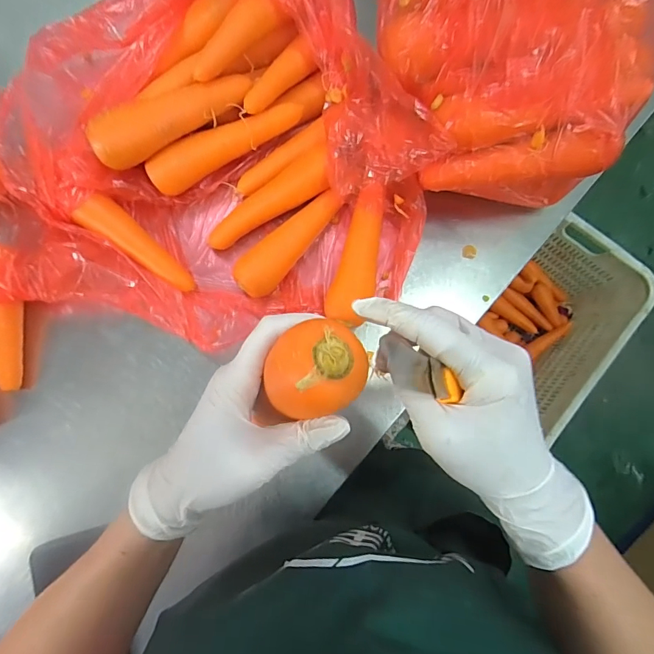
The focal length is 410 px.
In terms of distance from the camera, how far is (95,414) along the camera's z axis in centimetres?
45.7

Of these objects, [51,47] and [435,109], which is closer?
[435,109]

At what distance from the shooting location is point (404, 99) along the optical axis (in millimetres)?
382

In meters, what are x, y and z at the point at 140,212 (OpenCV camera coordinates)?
(-0.217, -0.133, 0.477)

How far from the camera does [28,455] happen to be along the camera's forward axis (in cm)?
45.5

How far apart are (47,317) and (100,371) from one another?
0.10 meters

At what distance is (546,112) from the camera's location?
346 millimetres

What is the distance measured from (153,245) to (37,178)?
5.23 inches

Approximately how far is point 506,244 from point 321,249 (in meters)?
0.21

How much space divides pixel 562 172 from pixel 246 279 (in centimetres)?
31.6

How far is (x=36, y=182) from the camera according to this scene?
43.8 centimetres

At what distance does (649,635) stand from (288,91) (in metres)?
0.54

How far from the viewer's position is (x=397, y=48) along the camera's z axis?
1.168ft

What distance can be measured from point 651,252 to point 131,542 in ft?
4.75

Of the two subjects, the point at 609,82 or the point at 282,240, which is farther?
the point at 282,240

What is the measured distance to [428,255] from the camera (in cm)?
46.5

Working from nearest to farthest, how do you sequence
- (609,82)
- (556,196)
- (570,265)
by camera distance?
(609,82), (556,196), (570,265)

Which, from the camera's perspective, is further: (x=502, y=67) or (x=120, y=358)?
(x=120, y=358)

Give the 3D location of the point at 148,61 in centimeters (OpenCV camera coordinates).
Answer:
(-19.1, -28.3, 43.7)

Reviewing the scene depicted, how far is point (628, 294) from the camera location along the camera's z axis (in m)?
0.96

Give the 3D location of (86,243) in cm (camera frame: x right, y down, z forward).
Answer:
(-26.3, -9.1, 44.8)

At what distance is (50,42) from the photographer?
1.463ft

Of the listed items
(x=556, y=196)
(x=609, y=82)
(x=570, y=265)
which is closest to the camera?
(x=609, y=82)
